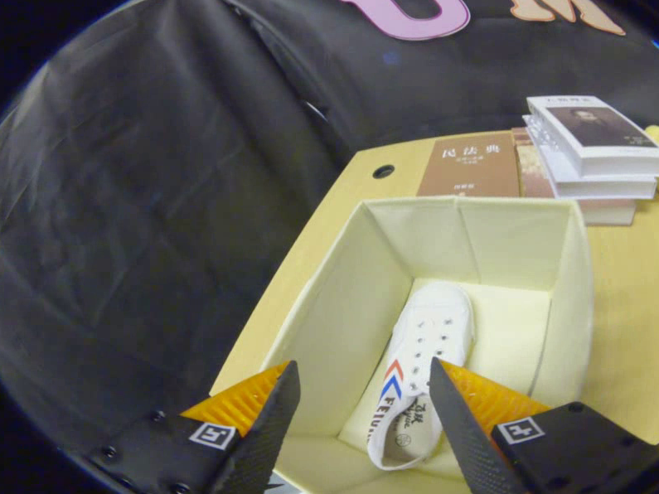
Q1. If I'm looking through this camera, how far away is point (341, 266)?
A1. 24 centimetres

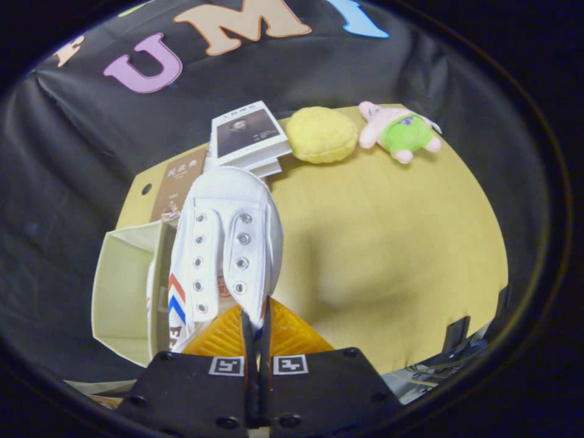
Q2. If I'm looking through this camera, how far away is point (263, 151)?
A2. 38 centimetres

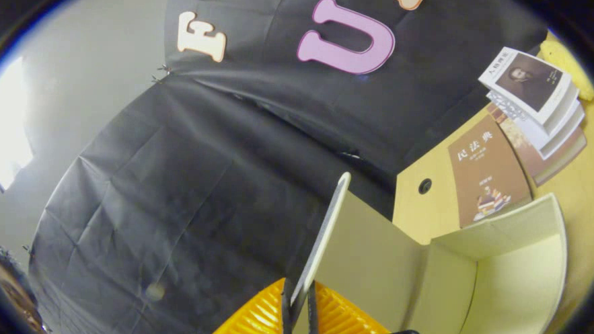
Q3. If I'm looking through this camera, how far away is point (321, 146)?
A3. 91 centimetres

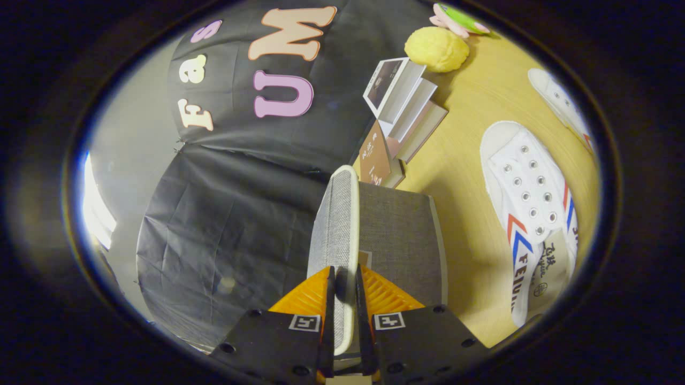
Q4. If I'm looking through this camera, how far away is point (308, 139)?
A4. 91 centimetres

